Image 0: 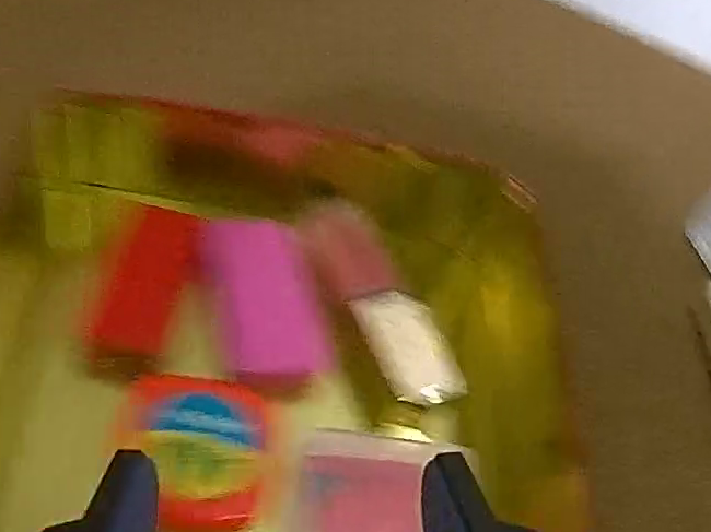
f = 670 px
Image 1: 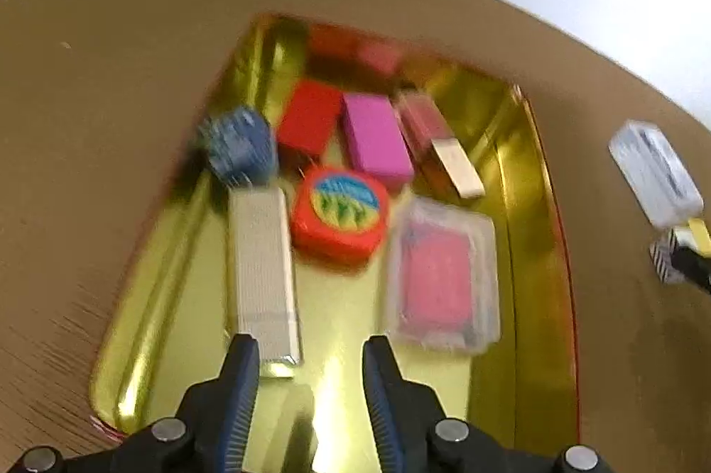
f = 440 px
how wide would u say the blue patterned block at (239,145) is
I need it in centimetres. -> 3.4 centimeters
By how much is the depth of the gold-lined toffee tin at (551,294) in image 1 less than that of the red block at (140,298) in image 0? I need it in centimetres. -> 4.3 centimeters
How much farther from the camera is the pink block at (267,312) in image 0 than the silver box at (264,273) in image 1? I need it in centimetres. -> 4.5 centimeters
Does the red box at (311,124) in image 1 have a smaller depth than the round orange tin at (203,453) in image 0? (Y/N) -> N
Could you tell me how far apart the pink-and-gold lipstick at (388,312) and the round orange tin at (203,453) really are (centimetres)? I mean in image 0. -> 8.1 centimeters
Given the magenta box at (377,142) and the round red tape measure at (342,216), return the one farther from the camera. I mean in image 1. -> the magenta box
